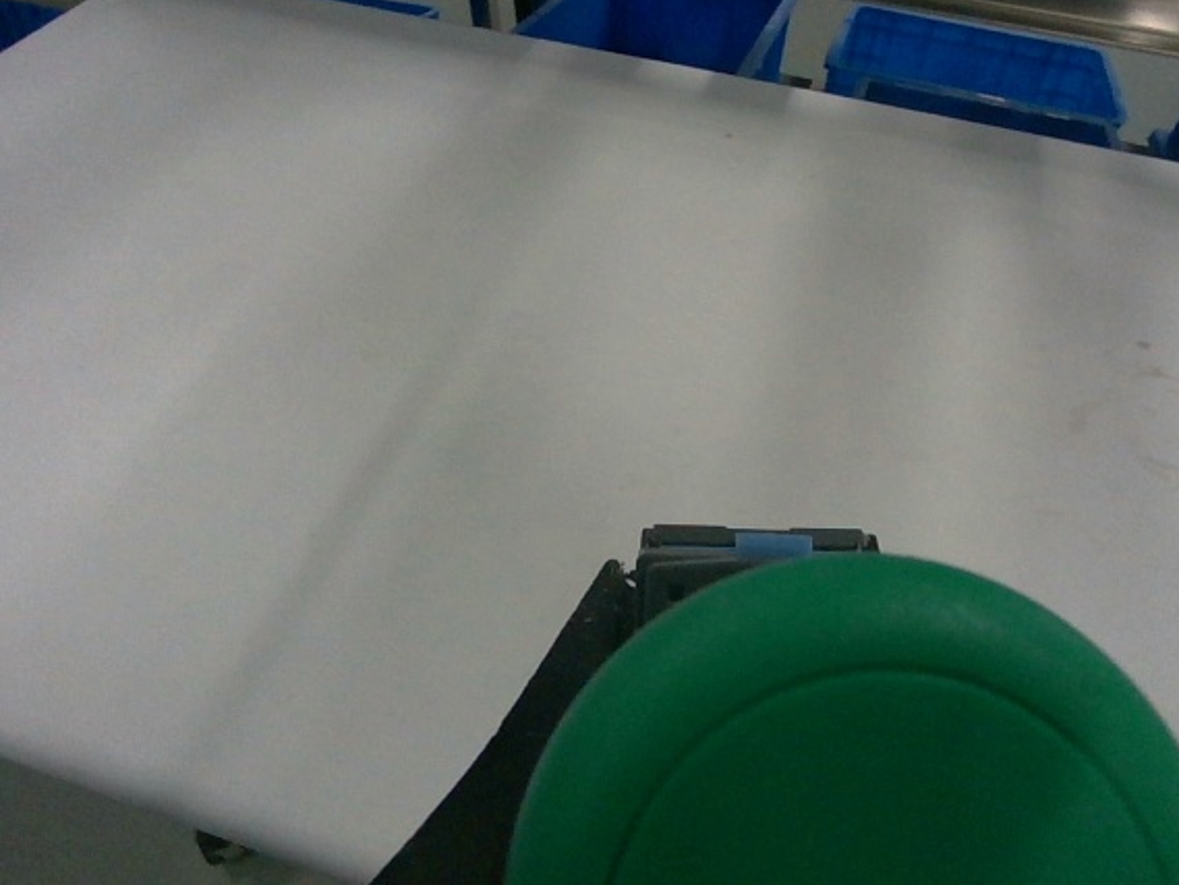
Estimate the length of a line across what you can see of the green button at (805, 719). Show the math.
Actual size ≈ 5.0 cm
Edges: (562, 719), (1163, 719)
Apparent size = 1163 - 562 = 601 px
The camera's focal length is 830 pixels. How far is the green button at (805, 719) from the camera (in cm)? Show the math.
Distance = focal length * actual size / apparent size = 830 * 5.0 / 601 = 6.9 cm
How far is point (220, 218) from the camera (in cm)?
45.2
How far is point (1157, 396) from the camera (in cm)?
39.0
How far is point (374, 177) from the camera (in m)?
0.479
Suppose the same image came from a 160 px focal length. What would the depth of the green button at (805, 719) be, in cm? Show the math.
Distance = focal length * actual size / apparent size = 160 * 5.0 / 601 = 1.3 cm
